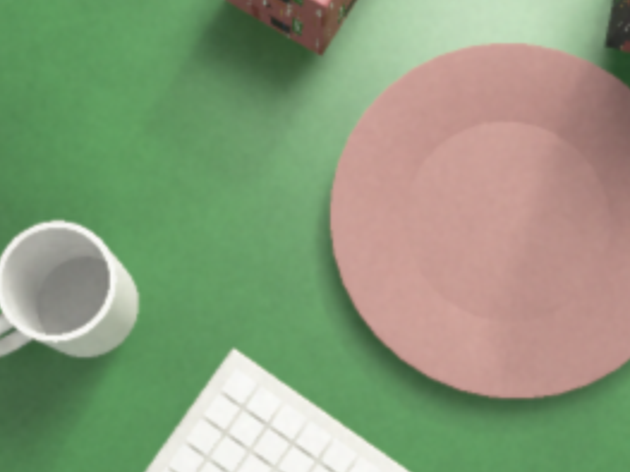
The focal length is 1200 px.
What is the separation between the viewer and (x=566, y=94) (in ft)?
2.61

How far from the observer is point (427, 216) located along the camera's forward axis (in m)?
0.79

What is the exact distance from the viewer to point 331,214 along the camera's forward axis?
2.534 feet

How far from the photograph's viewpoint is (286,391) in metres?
0.75

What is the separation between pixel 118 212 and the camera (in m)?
0.79

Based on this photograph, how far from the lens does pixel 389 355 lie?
0.77 meters

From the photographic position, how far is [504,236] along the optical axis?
0.79 meters

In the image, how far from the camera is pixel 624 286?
0.78m
